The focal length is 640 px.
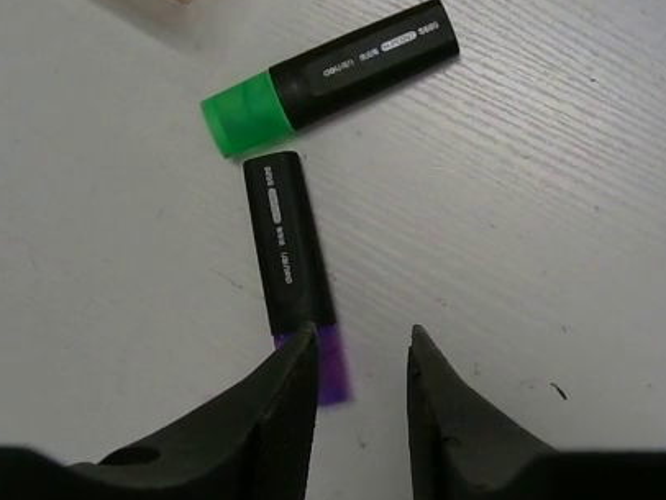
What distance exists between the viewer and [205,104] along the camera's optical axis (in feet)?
0.873

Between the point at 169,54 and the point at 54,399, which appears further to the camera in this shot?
the point at 54,399

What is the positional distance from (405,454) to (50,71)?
230mm

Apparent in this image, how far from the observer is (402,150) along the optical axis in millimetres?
262

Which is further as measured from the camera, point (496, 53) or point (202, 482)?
point (496, 53)

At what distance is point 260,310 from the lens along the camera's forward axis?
0.919 ft

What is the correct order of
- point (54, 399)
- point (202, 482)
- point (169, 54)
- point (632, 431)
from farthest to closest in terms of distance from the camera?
1. point (54, 399)
2. point (169, 54)
3. point (632, 431)
4. point (202, 482)

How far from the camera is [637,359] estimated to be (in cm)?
24.4

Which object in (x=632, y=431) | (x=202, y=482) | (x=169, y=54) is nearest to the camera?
(x=202, y=482)

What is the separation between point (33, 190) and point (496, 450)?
0.914 ft

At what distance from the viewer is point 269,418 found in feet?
0.301

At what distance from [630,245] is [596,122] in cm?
5.0

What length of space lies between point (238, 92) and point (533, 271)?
0.453 ft

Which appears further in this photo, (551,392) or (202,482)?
(551,392)

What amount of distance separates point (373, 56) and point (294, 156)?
0.051 meters

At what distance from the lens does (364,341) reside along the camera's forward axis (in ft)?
0.886

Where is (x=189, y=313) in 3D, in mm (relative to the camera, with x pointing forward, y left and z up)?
(288, 62, -28)

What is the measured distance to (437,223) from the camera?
10.25 inches

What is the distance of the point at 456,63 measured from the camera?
0.837 feet

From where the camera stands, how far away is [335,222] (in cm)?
27.0

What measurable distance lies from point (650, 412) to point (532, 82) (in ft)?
0.457

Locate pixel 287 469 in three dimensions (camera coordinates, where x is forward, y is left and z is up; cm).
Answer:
(10.6, 0.7, -3.6)

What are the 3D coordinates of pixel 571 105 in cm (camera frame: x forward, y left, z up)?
(24.5, -9.3, 5.7)
